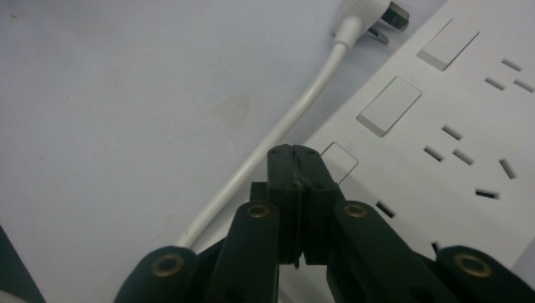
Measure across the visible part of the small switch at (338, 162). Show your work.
Real span ~ 1.4 cm
Endpoints: (325, 149), (349, 173)
Apparent span = sqrt((349 - 325)**2 + (173 - 149)**2) = 34 px
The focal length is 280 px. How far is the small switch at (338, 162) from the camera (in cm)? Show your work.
Distance = focal length * real span / apparent span = 280 * 1.4 / 34 = 11.5 cm
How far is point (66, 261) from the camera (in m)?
0.142
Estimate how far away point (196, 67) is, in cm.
17.3
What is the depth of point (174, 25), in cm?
18.8
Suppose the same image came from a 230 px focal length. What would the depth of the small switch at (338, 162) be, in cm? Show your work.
Distance = focal length * real span / apparent span = 230 * 1.4 / 34 = 9.5 cm
